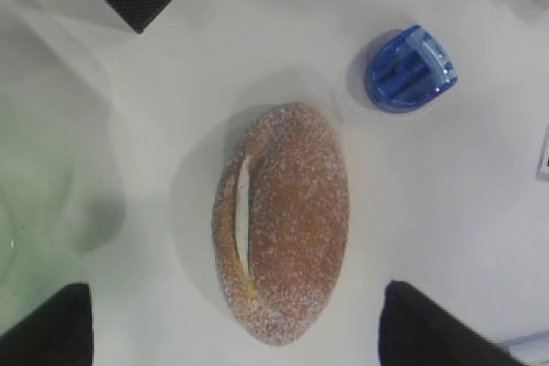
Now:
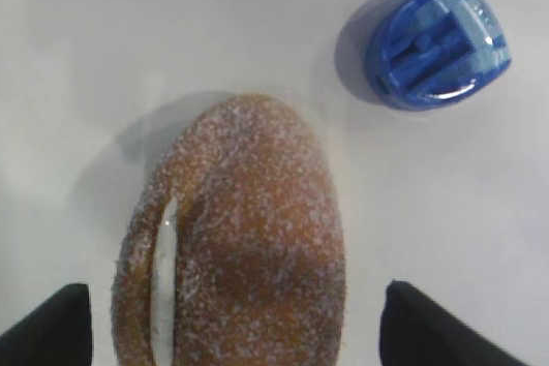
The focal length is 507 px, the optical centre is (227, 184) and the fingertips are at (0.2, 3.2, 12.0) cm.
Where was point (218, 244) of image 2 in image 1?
[273, 179]
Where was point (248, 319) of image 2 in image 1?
[290, 219]
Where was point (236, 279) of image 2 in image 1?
[284, 197]
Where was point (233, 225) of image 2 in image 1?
[281, 169]
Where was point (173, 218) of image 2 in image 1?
[247, 167]
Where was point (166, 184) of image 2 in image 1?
[243, 150]
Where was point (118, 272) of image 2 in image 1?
[216, 198]
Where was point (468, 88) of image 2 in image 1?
[429, 96]
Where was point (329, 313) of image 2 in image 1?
[337, 219]
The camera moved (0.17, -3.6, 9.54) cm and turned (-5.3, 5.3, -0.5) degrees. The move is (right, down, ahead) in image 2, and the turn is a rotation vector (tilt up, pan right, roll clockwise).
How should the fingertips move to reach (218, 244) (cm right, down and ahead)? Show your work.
In image 1: (273, 179)
Lens distortion: small
With the camera's turn undone = (273, 179) rotated by (5.3, -5.3, 0.5) degrees = (226, 132)
Parallax in y = 132 - 244 = -112 px
Pixels from centre = 132 - 184 = -52 px
Depth = (focal length * move down - pixels from centre * move ahead) / parallax = (507 * (-3.6) - (-52) * 9.54) / (-112) = (-1825.2 - (-496.08)) / (-112) = -1329.12 / (-112) = 11.9 cm
Right of the camera = (x - centre x) * depth / focal length = (218 - 227) * 11.9 / 507 = -0.2 cm
Down from the camera = (y - centre y) * depth / focal length = (244 - 184) * 11.9 / 507 = 1.4 cm
From the fingertips = (right, down, depth) - fingertips = (-0.2, 1.4, 11.9) - (0.2, 3.2, 12.0) = (-0.4, -1.8, -0.1) cm
Between the fingers? maybe
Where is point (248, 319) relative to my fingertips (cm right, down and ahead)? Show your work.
In image 1: (290, 219)
Lens distortion: small
With the camera's turn undone = (290, 219) rotated by (5.3, -5.3, 0.5) degrees = (243, 172)
Parallax in y = 172 - 319 = -147 px
Pixels from centre = 172 - 184 = -12 px
Depth = (focal length * move down - pixels from centre * move ahead) / parallax = (507 * (-3.6) - (-12) * 9.54) / (-147) = (-1825.2 - (-114.48)) / (-147) = -1710.72 / (-147) = 11.6 cm
Right of the camera = (x - centre x) * depth / focal length = (248 - 227) * 11.6 / 507 = 0.5 cm
Down from the camera = (y - centre y) * depth / focal length = (319 - 184) * 11.6 / 507 = 3.1 cm
From the fingertips = (right, down, depth) - fingertips = (0.5, 3.1, 11.6) - (0.2, 3.2, 12.0) = (0.3, -0.1, -0.4) cm
Between the fingers? yes
